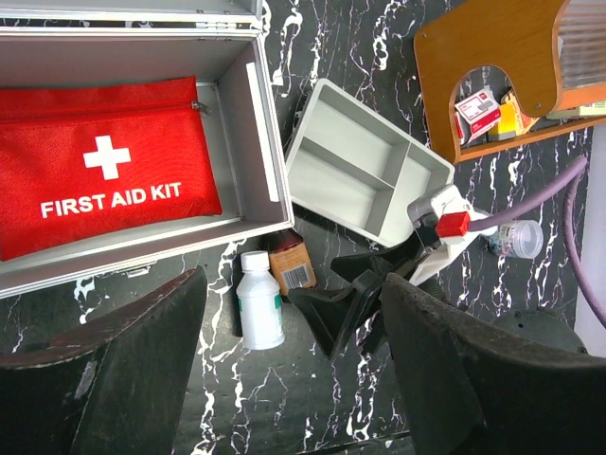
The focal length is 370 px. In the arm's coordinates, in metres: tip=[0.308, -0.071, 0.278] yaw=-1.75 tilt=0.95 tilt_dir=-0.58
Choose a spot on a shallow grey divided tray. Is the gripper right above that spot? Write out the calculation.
Shallow grey divided tray: pixel (356, 170)
Where the gripper would land: (202, 250)
Error right in the picture ≈ 0.206 m
Error up in the picture ≈ 0.083 m
Picture right, in the arm's axes = (cos(yaw), sin(yaw)) = (cos(-1.75), sin(-1.75)) = (-0.178, -0.984)
Picture up, in the arm's axes = (-sin(yaw), cos(yaw)) = (0.984, -0.178)
Move = error right × picture right + error up × picture up = 0.206 × (-0.178, -0.984) + 0.083 × (0.984, -0.178) = (0.045, -0.217) m
Target = tip + move = (0.308, -0.071) + (0.045, -0.217) = (0.353, -0.288) m
Length of the move = √(0.045² + (-0.217)²) = 0.222 m
Lined up (within 0.02 m)? 0.222 ≥ 0.02, so no
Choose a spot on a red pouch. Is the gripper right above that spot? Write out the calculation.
Red pouch: pixel (104, 160)
Where the gripper would land: (202, 250)
Error right in the picture ≈ -0.064 m
Error up in the picture ≈ 0.072 m
Picture right, in the arm's axes = (cos(yaw), sin(yaw)) = (cos(-1.75), sin(-1.75)) = (-0.178, -0.984)
Picture up, in the arm's axes = (-sin(yaw), cos(yaw)) = (0.984, -0.178)
Move = error right × picture right + error up × picture up = -0.064 × (-0.178, -0.984) + 0.072 × (0.984, -0.178) = (0.082, 0.050) m
Target = tip + move = (0.308, -0.071) + (0.082, 0.050) = (0.390, -0.021) m
Length of the move = √(0.082² + 0.050²) = 0.096 m
Lined up (within 0.02 m)? 0.096 ≥ 0.02, so no
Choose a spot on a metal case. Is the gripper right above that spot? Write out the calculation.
Metal case: pixel (218, 47)
Where the gripper would land: (202, 250)
Error right in the picture ≈ 0.018 m
Error up in the picture ≈ 0.161 m
Picture right, in the arm's axes = (cos(yaw), sin(yaw)) = (cos(-1.75), sin(-1.75)) = (-0.178, -0.984)
Picture up, in the arm's axes = (-sin(yaw), cos(yaw)) = (0.984, -0.178)
Move = error right × picture right + error up × picture up = 0.018 × (-0.178, -0.984) + 0.161 × (0.984, -0.178) = (0.155, -0.046) m
Target = tip + move = (0.308, -0.071) + (0.155, -0.046) = (0.463, -0.117) m
Length of the move = √(0.155² + (-0.046)²) = 0.162 m
Lined up (within 0.02 m)? 0.162 ≥ 0.02, so no
